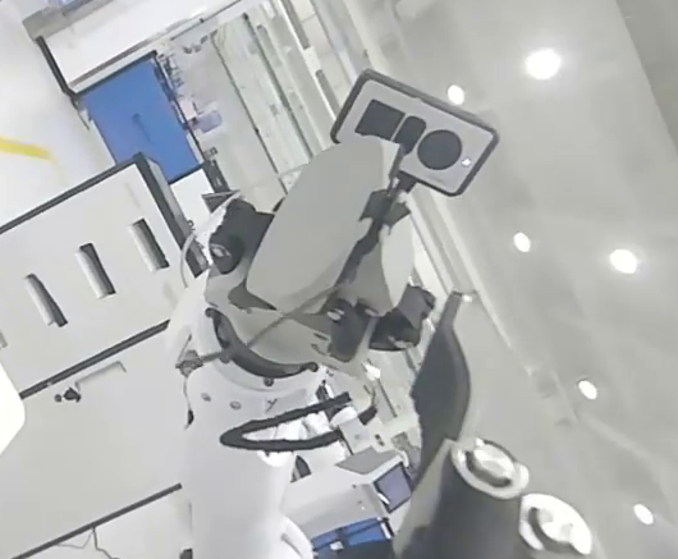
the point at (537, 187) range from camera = 4.49 metres.
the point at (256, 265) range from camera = 0.20 metres.
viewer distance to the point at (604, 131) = 3.90 metres.
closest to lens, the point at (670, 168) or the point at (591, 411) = The point at (670, 168).
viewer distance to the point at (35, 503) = 1.18 metres.
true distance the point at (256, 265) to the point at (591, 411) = 5.27 metres.
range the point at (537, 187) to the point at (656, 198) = 0.78 metres.
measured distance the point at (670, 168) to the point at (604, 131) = 0.41 metres.
